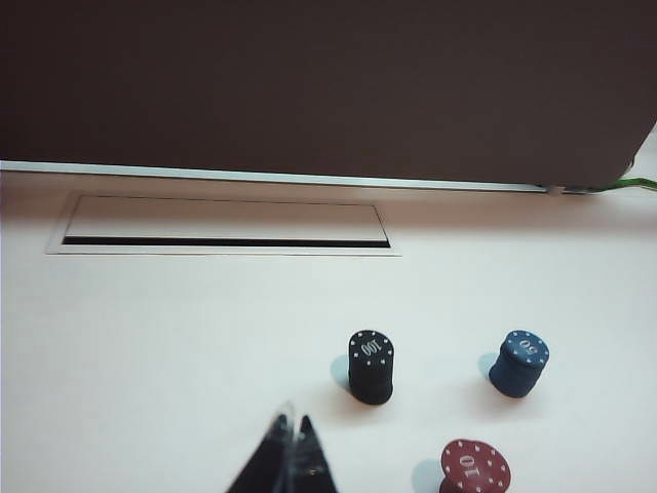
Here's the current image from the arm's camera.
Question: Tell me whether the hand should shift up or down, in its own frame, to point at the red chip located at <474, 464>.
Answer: down

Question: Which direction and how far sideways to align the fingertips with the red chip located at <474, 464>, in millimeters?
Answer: 104 mm to the right

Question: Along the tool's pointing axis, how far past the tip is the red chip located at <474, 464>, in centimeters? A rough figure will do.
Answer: 15 cm

